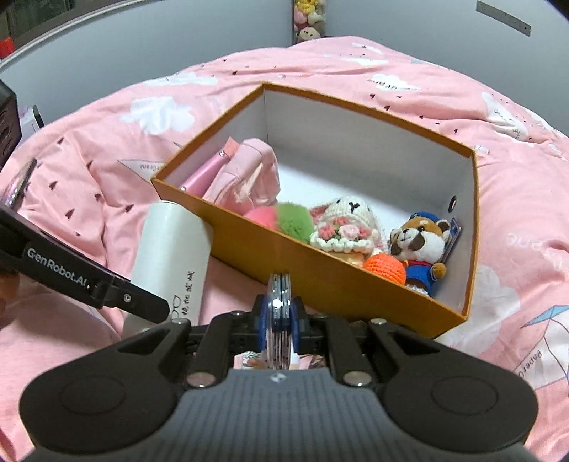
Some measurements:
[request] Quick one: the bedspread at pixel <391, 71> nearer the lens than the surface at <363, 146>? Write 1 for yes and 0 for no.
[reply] 0
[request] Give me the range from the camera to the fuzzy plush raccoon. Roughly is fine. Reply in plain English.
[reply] Approximately 245 millimetres.
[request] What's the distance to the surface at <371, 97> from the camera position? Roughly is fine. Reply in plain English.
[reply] Maybe 459 millimetres.
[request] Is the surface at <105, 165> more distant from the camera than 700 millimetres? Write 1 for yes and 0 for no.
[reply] 0
